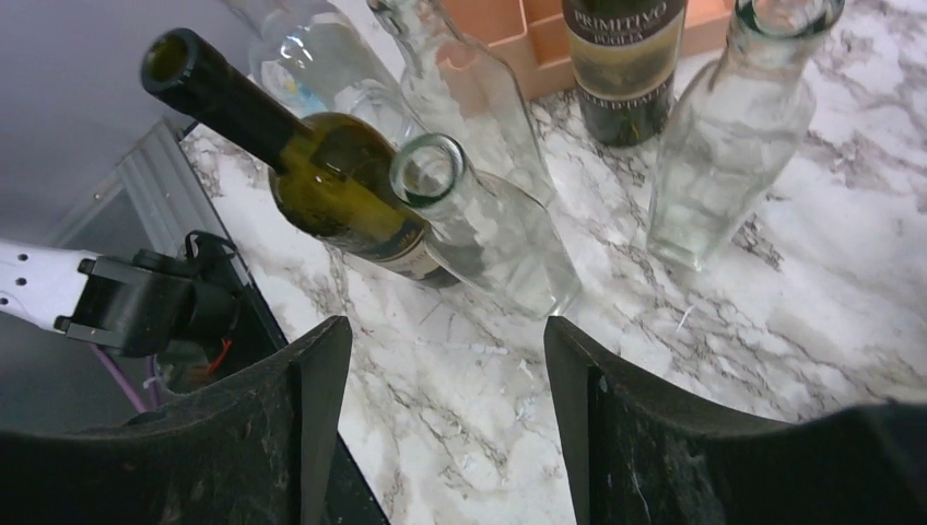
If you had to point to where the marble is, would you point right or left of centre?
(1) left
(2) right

2

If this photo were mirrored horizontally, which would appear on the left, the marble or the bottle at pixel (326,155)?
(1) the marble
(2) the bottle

1

